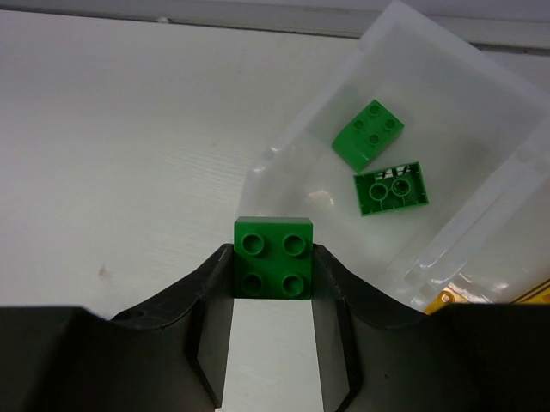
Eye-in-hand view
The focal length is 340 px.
measured distance the tray @ (481, 77) to the spot at (223, 182) ... 20.6 centimetres.
measured distance the spot at (85, 167) to the spot at (121, 296) ... 13.7 centimetres.
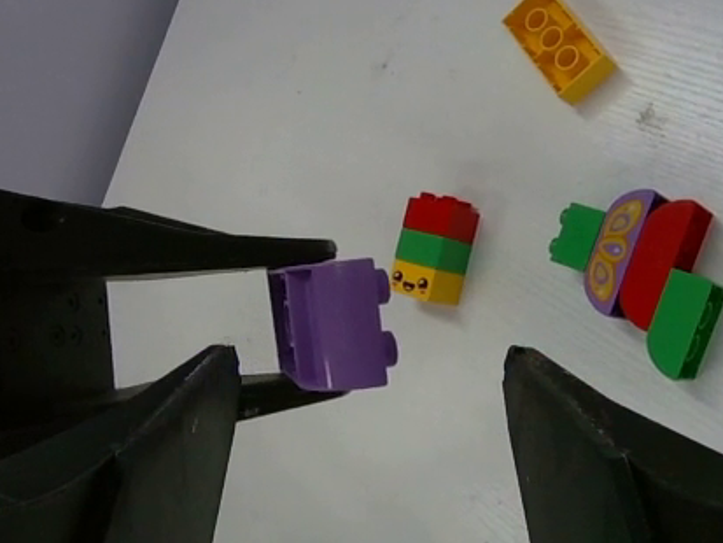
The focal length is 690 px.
measured distance the purple brick @ (335, 324) to the orange-yellow brick @ (559, 39) ... 27.8 centimetres.
measured distance the spot at (312, 72) to the spot at (51, 349) ... 37.6 centimetres.
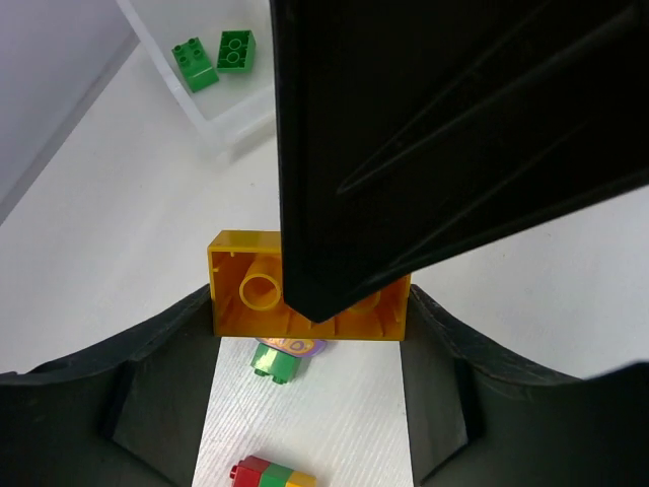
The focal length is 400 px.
measured distance the spot at (619, 309) to the orange-yellow brick @ (237, 317) ... 32.8 centimetres.
measured distance the spot at (535, 240) to the spot at (170, 327) ... 32.7 centimetres.
